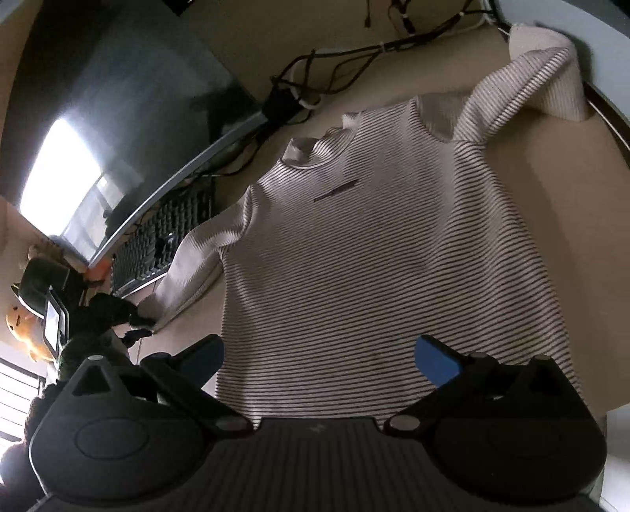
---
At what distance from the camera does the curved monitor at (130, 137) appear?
343 mm.

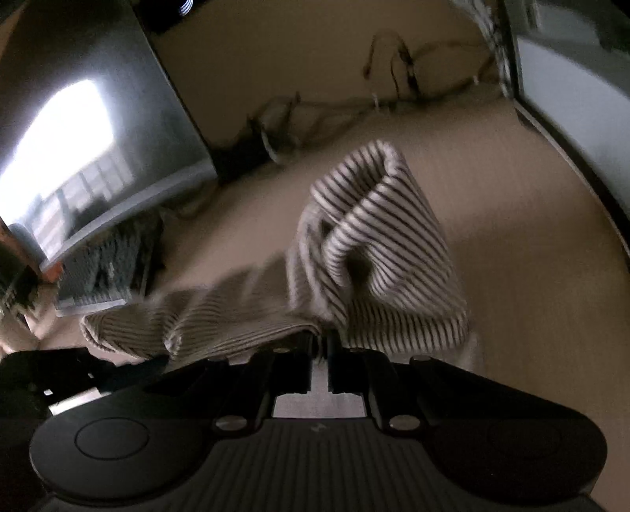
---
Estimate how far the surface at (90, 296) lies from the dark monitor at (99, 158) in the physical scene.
245 mm.

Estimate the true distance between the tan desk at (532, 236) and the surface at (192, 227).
435 mm.

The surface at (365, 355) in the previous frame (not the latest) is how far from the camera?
233 mm.

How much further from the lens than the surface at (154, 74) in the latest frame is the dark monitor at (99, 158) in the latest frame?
82 mm.

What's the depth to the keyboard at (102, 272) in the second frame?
402 mm.

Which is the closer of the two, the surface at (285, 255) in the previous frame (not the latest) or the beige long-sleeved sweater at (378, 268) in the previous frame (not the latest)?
The beige long-sleeved sweater at (378, 268) in the previous frame (not the latest).

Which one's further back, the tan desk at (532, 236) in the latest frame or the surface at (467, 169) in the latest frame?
The surface at (467, 169) in the latest frame.

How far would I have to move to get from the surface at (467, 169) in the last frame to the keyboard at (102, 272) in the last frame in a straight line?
548 mm.

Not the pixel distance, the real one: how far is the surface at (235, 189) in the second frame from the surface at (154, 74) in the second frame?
240 mm.

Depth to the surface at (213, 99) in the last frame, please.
403 mm.

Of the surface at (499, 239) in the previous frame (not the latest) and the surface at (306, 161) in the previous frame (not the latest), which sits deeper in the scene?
The surface at (306, 161) in the previous frame (not the latest).

